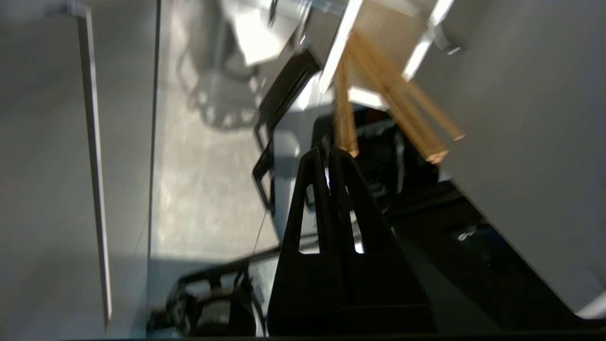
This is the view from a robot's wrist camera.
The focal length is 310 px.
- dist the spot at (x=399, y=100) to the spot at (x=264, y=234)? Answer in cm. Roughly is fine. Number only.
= 102
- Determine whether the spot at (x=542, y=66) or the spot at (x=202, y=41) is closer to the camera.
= spot at (x=542, y=66)
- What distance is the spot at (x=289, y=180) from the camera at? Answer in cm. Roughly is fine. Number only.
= 74
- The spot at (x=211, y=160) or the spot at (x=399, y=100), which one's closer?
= spot at (x=399, y=100)
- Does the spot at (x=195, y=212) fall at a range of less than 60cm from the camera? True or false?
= false
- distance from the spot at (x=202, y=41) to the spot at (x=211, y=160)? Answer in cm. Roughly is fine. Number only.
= 36
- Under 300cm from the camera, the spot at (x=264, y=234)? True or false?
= true
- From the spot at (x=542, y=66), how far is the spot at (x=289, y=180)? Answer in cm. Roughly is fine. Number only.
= 55
